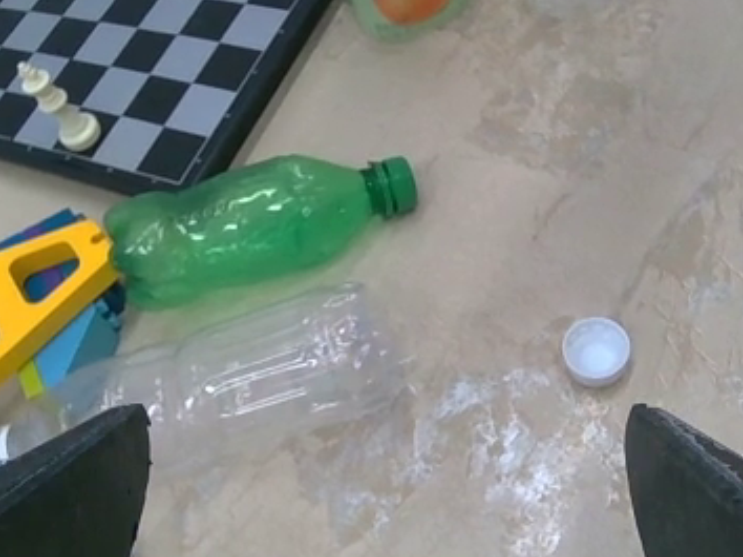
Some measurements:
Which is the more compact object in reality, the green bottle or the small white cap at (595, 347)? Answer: small white cap
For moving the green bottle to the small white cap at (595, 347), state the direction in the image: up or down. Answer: down
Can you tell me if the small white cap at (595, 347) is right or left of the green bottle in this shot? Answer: right
